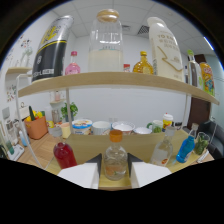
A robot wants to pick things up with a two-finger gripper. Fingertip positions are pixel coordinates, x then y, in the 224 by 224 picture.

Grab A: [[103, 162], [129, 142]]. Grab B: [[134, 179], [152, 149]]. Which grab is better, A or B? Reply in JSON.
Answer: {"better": "A", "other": "misses"}

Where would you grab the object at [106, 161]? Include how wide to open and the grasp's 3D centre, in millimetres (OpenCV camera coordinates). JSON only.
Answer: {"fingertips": [[98, 151], [131, 152]], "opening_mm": 46, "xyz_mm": [4, 57, 115]}

